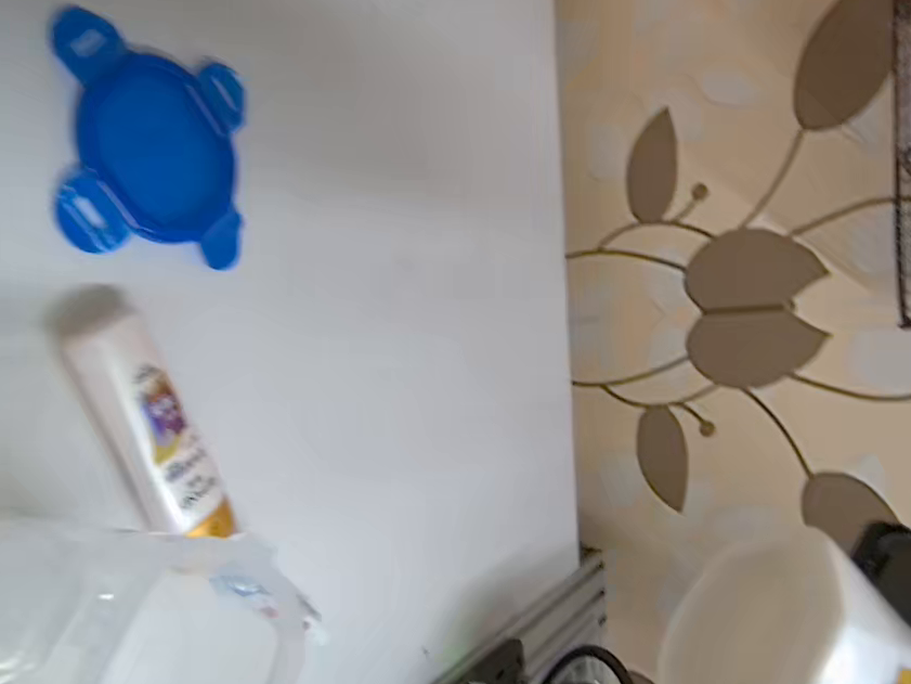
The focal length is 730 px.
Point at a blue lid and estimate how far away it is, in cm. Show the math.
Position in the image: (153, 188)
Endpoints: (76, 136), (231, 140)
Apparent size = √((231 - 76)² + (140 - 136)²) = 155 px
True size ≈ 7.7 cm
Depth = focal length · true size / apparent size = 730 · 7.7 / 155 = 36.3 cm
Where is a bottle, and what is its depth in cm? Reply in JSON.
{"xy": [109, 355], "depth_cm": 32.5}
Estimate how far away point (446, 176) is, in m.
0.573
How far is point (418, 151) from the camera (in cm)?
54.3
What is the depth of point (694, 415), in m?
0.765
